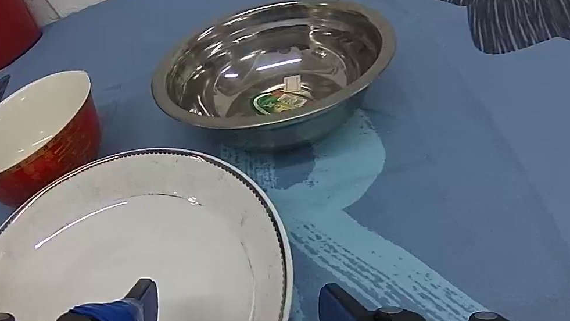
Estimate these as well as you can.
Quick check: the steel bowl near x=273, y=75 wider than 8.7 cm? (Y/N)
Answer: Y
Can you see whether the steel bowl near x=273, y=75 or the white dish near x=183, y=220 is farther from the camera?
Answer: The steel bowl
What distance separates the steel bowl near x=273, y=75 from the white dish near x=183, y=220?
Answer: 5 in
